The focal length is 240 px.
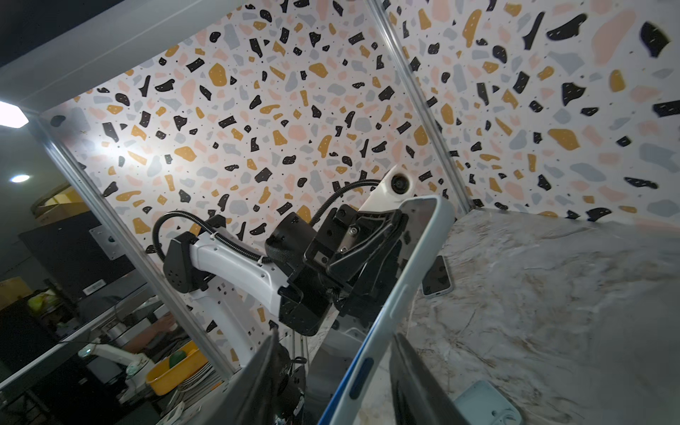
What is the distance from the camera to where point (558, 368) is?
13.48 inches

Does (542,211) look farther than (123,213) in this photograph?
No

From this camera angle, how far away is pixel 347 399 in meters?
0.118

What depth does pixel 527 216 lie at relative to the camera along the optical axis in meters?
0.664

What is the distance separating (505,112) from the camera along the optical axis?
0.604 m

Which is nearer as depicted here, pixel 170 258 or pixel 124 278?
pixel 170 258

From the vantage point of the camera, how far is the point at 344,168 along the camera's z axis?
847 millimetres

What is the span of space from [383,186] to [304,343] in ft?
2.071

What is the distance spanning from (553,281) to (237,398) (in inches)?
23.63

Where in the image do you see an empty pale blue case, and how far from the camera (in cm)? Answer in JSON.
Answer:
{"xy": [489, 404], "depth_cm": 35.0}

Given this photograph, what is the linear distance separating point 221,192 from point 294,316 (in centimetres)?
58.8

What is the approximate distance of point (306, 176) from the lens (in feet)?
2.721

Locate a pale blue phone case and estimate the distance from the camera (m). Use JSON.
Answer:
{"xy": [412, 280], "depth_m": 0.119}

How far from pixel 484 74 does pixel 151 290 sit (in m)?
1.208

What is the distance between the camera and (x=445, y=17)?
617mm

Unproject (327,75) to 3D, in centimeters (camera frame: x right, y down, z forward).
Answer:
(-2.7, -43.1, 81.4)

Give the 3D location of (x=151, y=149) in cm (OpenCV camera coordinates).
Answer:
(-57.4, -17.6, 74.2)

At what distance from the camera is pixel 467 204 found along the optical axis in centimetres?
89.3

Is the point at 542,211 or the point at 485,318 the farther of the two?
the point at 542,211
